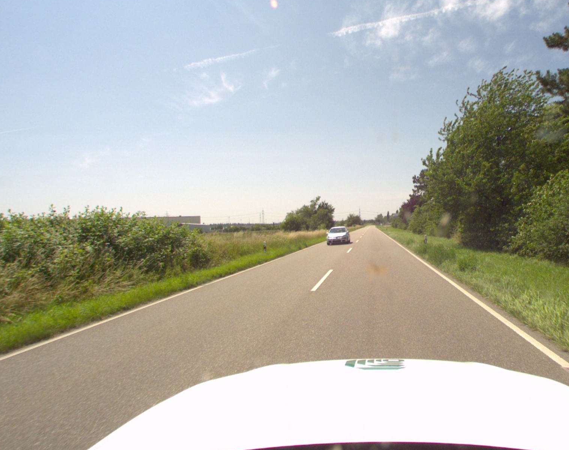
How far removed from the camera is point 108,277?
11.0 meters

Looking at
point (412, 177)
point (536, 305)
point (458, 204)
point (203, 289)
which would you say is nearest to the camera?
point (536, 305)

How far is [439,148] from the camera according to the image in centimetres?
2183

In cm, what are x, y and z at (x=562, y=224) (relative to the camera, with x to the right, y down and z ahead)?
(965, -2, 1083)

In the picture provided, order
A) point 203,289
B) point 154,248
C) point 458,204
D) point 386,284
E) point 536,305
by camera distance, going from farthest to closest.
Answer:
point 458,204, point 154,248, point 203,289, point 386,284, point 536,305

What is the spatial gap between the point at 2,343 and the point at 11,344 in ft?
0.52

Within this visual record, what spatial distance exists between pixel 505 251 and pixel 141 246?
16277 mm

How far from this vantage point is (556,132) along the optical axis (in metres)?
16.7

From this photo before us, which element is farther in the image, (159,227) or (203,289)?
(159,227)

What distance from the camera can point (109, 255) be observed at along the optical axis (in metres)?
12.1

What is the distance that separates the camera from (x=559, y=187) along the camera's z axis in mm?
12690

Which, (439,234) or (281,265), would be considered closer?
(281,265)

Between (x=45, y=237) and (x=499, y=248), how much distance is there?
18.9m

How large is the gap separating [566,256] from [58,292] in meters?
14.7

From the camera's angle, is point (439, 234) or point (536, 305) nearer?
point (536, 305)

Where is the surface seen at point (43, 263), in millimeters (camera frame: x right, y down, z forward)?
(-5898, 948, 11042)

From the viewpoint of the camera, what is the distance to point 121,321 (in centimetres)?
750

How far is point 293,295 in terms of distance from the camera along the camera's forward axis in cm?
821

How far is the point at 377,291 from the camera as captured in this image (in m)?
8.06

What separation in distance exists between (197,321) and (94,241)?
6.64 metres

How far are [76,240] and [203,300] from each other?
5.34 metres

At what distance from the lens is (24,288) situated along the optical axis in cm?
890

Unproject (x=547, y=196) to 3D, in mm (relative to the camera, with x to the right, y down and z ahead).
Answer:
(10679, -1148, 12759)
